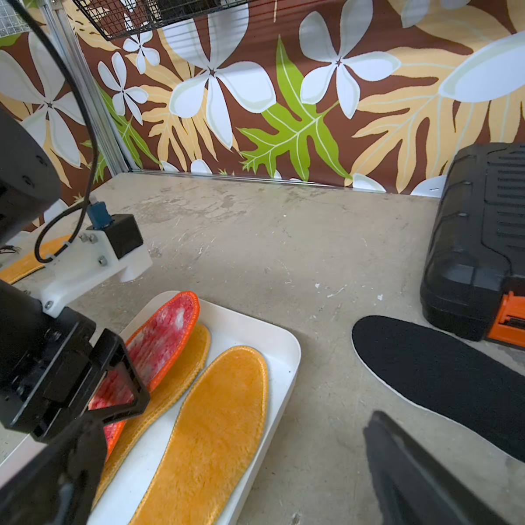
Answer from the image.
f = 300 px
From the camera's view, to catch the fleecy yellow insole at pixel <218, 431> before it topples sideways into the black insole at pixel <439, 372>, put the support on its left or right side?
Right

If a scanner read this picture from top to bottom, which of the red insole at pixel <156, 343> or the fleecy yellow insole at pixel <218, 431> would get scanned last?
The fleecy yellow insole

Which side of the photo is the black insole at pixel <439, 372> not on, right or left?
Left

